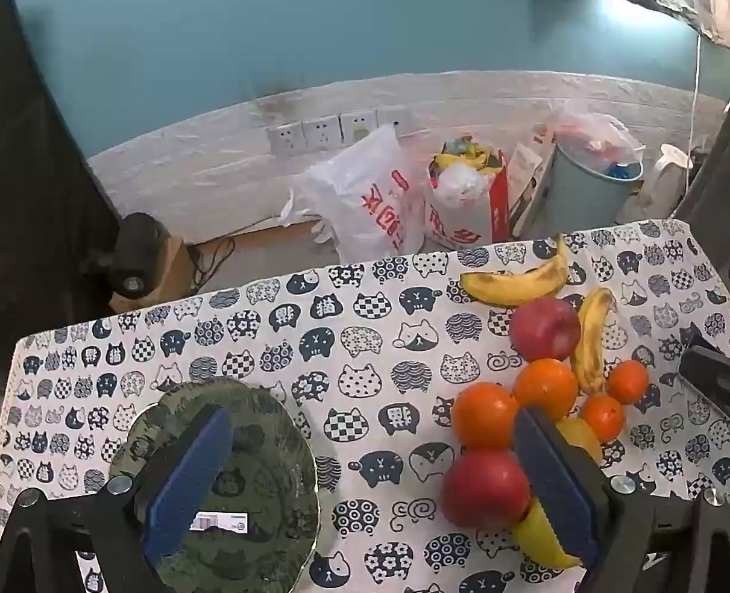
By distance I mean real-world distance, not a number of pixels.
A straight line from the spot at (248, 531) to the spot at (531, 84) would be 1006 mm long.
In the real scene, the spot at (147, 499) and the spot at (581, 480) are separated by 103 mm, point to point.
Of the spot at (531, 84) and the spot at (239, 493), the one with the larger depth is the spot at (531, 84).
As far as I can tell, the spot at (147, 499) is 65 mm from the camera.
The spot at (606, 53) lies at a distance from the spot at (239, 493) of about 1152 mm.
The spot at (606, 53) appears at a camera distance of 641 mm.
